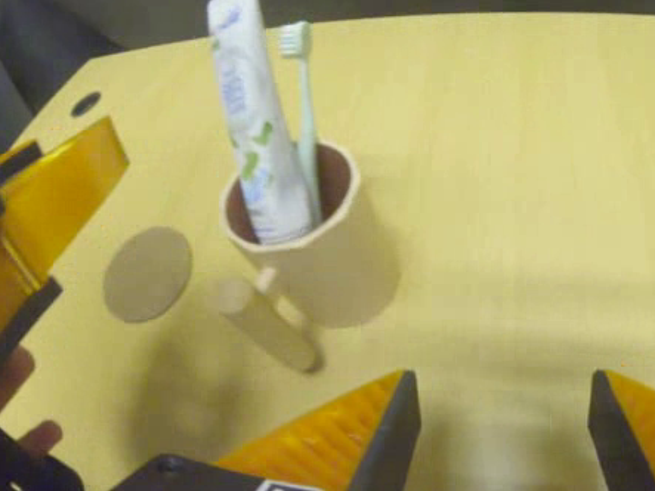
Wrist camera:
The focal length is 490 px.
- How far does the camera sit from the round coaster at column 147, row 274? Tell me briefly.
- About 39.1 centimetres from the camera.
- Looking at this photo, is the cup at column 305, row 240 farther from the camera than the spot at pixel column 368, row 191? Answer yes or no.
- no
- For this image, determine the depth of the spot at pixel column 639, row 209. Tell me briefly.
- Around 28.0 centimetres.
